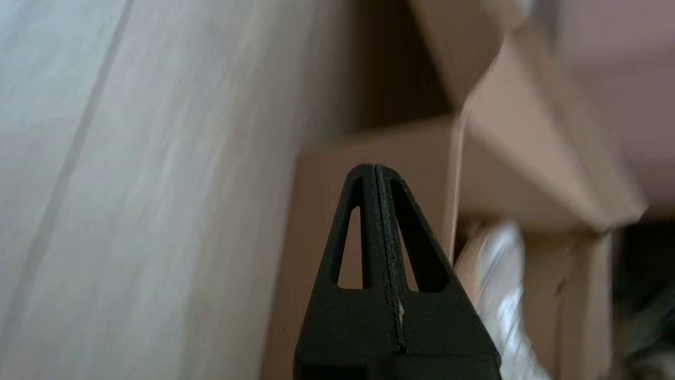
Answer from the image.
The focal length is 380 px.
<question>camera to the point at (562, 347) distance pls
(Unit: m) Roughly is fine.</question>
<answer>0.35</answer>
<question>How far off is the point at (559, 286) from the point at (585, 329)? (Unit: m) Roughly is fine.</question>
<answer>0.04</answer>
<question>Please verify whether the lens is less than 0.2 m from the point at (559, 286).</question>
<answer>no</answer>
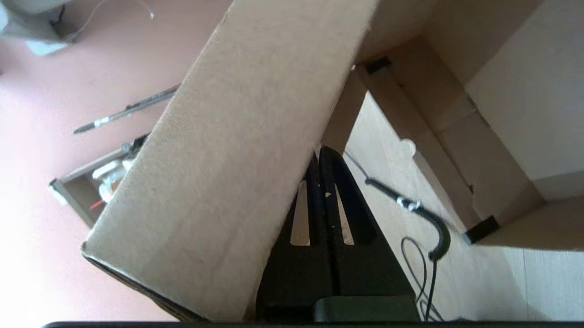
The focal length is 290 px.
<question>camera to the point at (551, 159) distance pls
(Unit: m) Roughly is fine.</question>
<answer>0.32</answer>
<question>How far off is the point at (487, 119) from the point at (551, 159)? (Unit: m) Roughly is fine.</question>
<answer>0.08</answer>
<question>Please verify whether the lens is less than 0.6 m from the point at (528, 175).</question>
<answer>yes</answer>
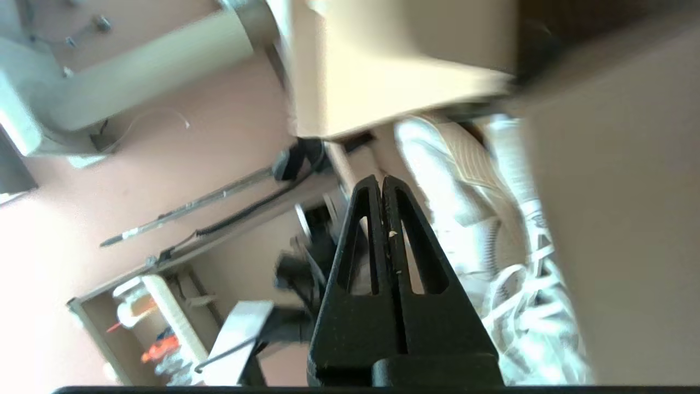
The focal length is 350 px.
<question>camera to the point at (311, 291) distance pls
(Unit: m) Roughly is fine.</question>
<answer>0.56</answer>
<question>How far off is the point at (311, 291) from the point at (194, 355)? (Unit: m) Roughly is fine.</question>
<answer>0.88</answer>
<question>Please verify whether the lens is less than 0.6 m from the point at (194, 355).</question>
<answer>no</answer>
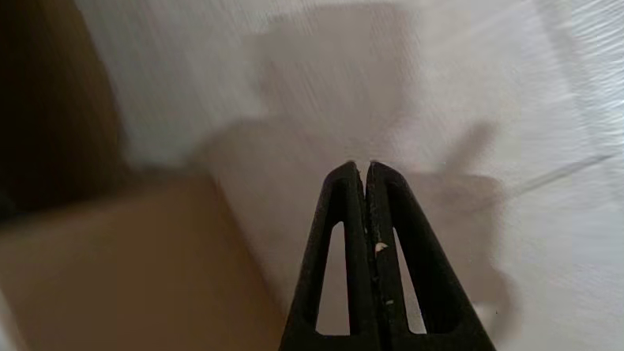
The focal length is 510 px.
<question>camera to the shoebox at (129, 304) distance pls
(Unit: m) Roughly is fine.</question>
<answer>0.17</answer>
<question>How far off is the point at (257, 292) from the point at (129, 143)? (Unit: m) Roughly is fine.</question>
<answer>0.09</answer>
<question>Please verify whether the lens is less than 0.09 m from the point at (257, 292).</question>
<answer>no</answer>
